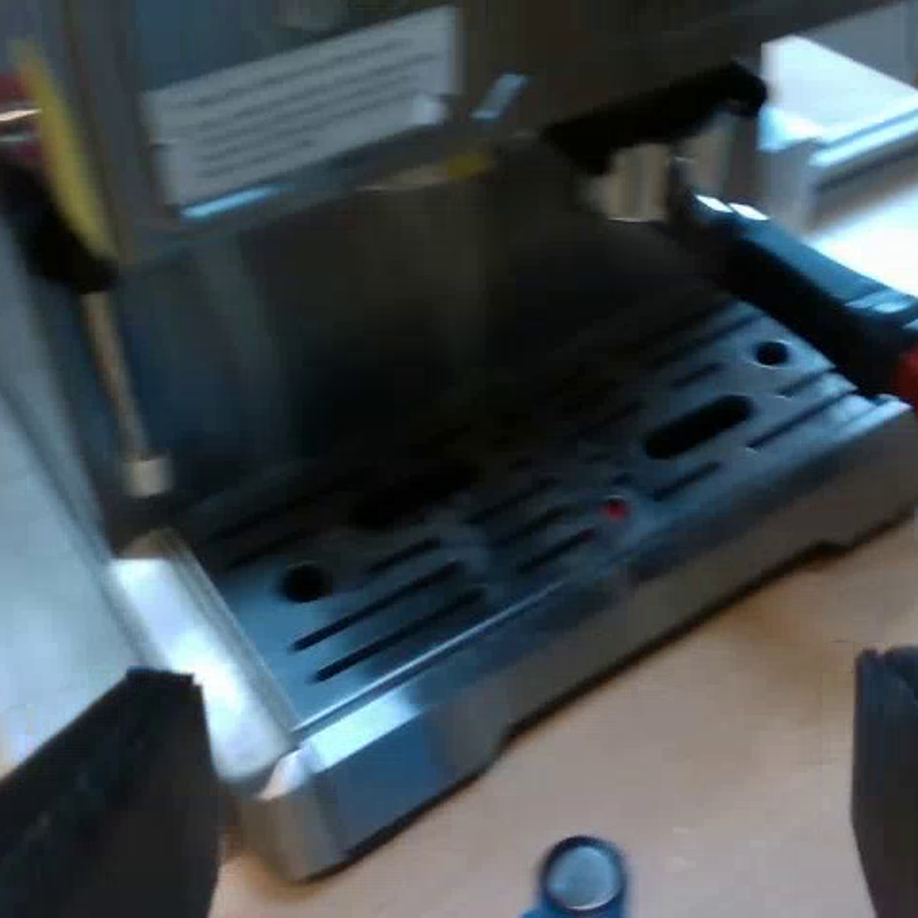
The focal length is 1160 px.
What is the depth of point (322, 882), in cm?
38.7
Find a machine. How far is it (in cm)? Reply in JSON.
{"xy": [352, 287], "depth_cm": 42.6}
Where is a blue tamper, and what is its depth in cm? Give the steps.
Position in the image: (582, 876)
Edges: (538, 876), (628, 876)
Size in pixels = 628 - 538 = 90 px
Real size: about 2.8 cm
Distance = focal length * real size / size in pixels = 1160 * 2.8 / 90 = 36.1 cm
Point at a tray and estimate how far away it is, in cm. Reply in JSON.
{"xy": [448, 641], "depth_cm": 38.7}
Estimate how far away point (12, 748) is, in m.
0.369
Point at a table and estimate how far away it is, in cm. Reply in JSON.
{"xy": [773, 670], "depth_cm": 44.5}
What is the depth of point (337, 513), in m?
0.434
